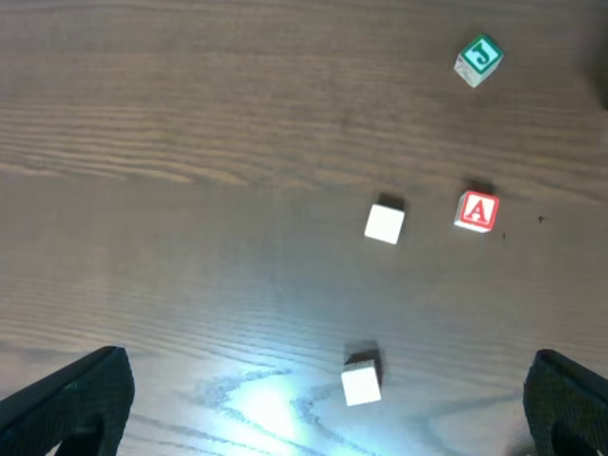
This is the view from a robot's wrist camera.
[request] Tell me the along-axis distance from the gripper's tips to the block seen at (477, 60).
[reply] Roughly 35.2 centimeters.
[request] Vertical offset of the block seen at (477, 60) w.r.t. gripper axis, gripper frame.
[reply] Up 2.9 centimeters.
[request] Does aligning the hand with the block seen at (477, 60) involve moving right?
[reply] Yep.
